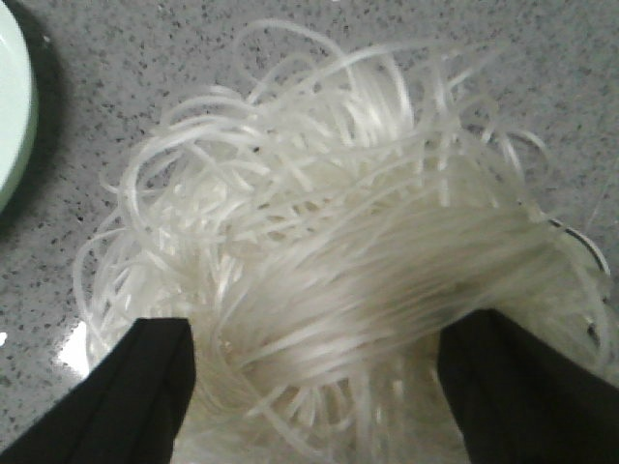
Q1. From the camera, how far is point (237,177)?
A1. 15.0 cm

Q2. From the camera's viewpoint, is point (221,362) closer in than point (449,93)? Reply YES or NO.
A2. YES

Q3. Please determine whether point (498,384) is closer to the camera than point (118,93). Reply YES or NO.
A3. YES

Q4. camera to point (33,399) distance pls
A4. 19.7 cm

Q5. What's the depth of point (31,129) in this frame?
A5. 21.2 cm

Q6. Not the pixel distance, the real one: how far is point (498,384) from point (118,93)?
A6. 21.0 cm

